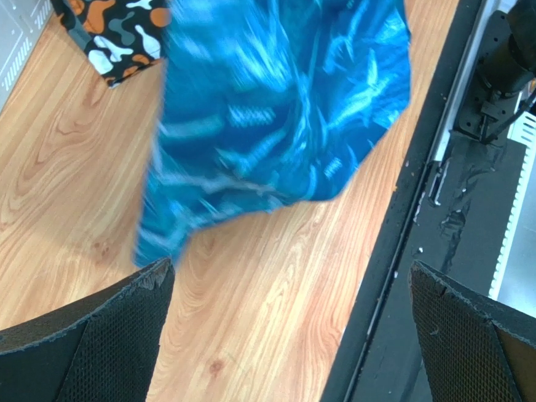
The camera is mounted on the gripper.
1. Looking at this frame, should the TCP go left to align with the fabric at (x=113, y=23)? True or false?
True.
2. What forward distance along the gripper's axis separates the fingertips from the fabric at (x=113, y=23)? I need it in metres.
0.366 meters.
